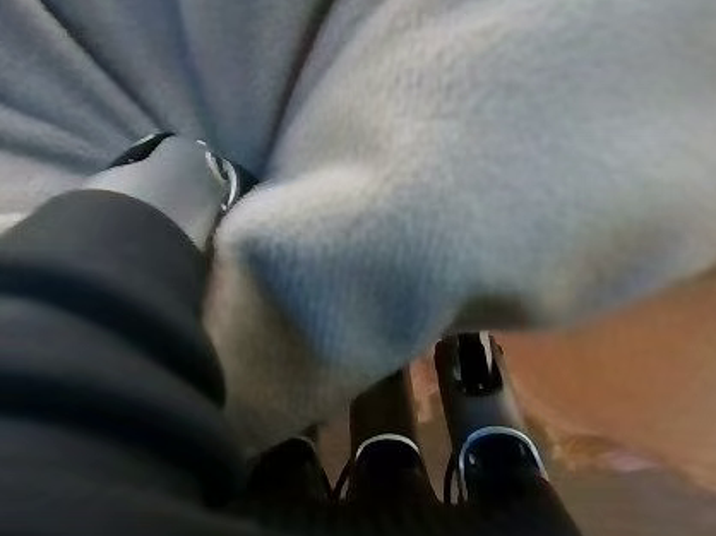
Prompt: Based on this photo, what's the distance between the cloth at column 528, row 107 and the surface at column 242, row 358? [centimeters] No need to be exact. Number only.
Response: 5

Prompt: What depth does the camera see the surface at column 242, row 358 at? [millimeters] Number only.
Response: 68

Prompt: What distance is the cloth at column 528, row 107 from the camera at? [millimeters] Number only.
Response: 59

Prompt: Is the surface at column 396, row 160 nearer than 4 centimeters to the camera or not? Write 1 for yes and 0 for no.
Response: 0

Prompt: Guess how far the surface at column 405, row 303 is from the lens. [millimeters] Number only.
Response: 63

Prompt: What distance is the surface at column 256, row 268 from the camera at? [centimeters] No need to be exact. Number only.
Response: 6

